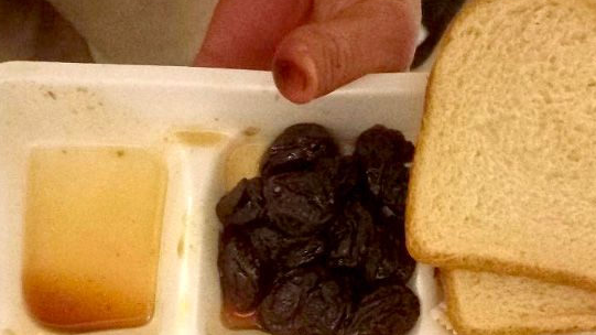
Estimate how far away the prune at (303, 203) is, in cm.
37.1
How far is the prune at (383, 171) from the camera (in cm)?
37.9
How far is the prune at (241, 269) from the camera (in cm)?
38.1
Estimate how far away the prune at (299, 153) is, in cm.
37.3
